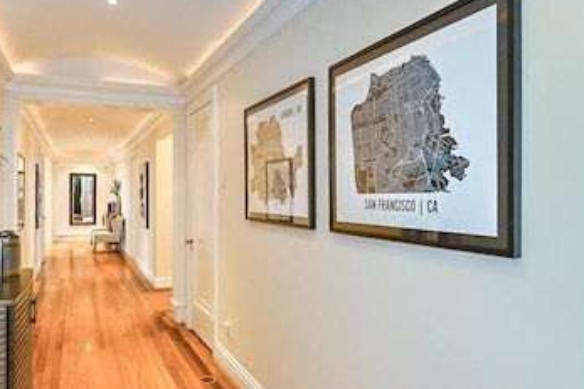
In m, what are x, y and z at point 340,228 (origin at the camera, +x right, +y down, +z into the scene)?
(0.20, 0.15, 1.92)

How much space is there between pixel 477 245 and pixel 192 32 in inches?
102

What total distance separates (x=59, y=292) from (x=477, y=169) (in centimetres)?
598

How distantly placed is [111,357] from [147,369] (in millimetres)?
431

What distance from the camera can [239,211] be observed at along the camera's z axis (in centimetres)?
313

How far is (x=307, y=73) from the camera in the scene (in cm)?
225

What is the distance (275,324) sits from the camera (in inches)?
102

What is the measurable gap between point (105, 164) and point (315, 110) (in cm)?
1196

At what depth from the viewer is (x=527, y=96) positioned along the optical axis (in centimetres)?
122

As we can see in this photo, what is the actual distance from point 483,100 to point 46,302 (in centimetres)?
559

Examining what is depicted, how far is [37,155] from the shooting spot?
23.1 feet

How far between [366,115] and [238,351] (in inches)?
83.2

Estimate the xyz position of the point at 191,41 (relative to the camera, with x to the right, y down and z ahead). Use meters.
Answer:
(-0.79, -1.16, 3.31)

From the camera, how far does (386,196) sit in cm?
164

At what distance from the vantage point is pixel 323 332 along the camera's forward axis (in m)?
2.09

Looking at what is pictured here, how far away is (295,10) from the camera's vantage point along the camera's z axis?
7.72 ft

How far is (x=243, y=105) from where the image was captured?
3047 mm

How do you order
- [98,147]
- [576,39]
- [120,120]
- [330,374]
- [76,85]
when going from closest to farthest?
[576,39] < [330,374] < [76,85] < [120,120] < [98,147]

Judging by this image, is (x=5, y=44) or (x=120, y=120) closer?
(x=5, y=44)

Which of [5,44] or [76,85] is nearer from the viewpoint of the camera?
[5,44]

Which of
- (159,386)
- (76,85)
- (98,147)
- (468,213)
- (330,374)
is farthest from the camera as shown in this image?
(98,147)

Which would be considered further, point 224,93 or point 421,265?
point 224,93

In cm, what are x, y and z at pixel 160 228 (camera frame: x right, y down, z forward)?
(-198, 50, 635)
